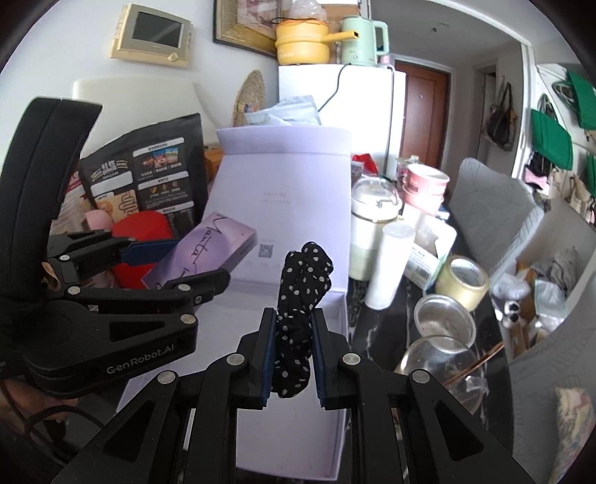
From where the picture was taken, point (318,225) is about 31 centimeters away.
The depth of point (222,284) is 15 centimeters.
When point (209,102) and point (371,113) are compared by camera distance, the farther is point (371,113).
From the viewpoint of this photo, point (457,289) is 30 centimeters away.
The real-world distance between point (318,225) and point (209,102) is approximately 55 centimeters.
